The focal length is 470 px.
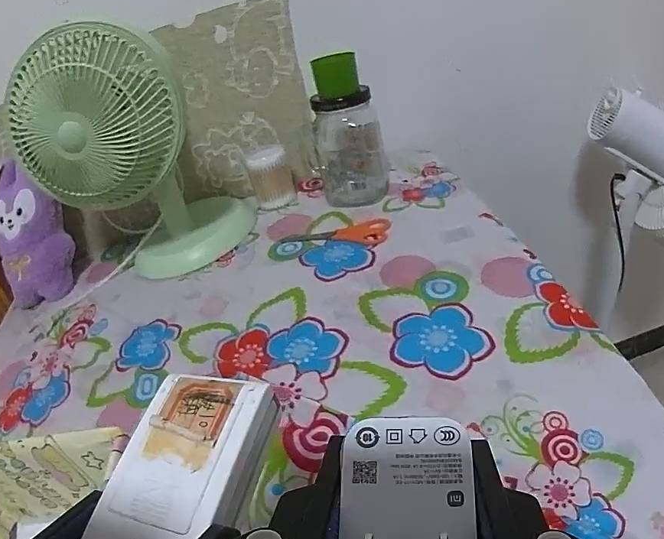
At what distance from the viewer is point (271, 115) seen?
2.136ft

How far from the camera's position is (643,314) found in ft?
3.37

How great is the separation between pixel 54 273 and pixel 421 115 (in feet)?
1.90

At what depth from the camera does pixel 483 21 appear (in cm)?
60.8

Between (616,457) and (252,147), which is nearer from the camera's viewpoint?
(616,457)

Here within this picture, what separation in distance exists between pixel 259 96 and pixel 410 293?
0.39 meters

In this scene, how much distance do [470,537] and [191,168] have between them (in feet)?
2.19

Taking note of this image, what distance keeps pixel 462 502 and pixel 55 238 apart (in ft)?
2.17

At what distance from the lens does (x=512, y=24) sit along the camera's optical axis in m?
0.61

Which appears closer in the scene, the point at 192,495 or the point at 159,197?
the point at 192,495

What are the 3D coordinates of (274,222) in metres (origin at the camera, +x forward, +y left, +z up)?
(0.597, 0.074, 0.060)

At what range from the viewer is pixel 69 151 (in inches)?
16.35

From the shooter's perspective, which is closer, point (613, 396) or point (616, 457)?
point (616, 457)

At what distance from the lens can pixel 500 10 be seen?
0.60 m

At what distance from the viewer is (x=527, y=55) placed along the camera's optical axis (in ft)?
2.10

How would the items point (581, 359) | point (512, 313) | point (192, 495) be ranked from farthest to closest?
point (512, 313) → point (581, 359) → point (192, 495)

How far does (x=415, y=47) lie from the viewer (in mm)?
623

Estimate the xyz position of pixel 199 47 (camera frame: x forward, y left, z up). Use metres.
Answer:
(0.580, 0.190, 0.307)

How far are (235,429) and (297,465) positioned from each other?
0.17 meters

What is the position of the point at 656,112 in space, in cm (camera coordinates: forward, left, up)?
(53.8, -45.3, 24.8)

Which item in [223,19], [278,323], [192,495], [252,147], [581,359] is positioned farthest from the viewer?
[252,147]

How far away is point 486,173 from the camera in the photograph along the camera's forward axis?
2.437 feet

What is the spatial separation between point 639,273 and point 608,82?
1.660 ft
